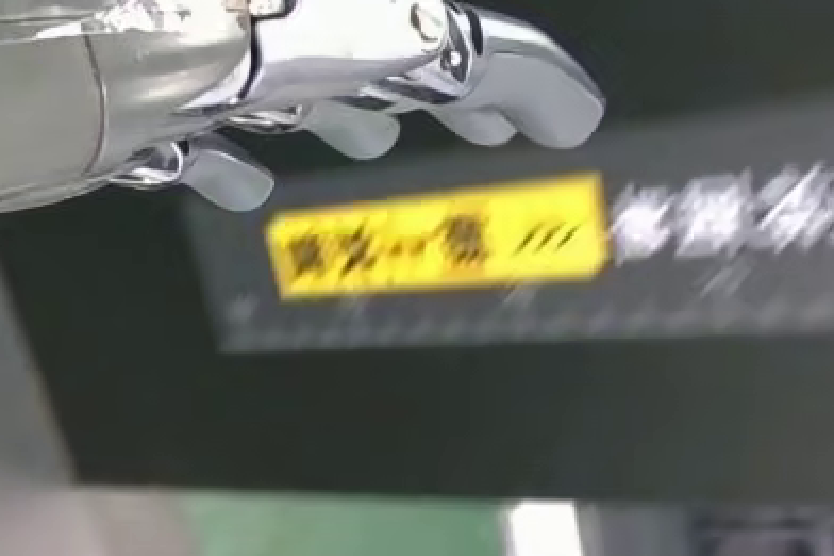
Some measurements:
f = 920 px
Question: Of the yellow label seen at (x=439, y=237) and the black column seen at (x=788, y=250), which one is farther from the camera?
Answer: the yellow label

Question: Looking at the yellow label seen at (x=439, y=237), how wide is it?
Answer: approximately 2.5 cm

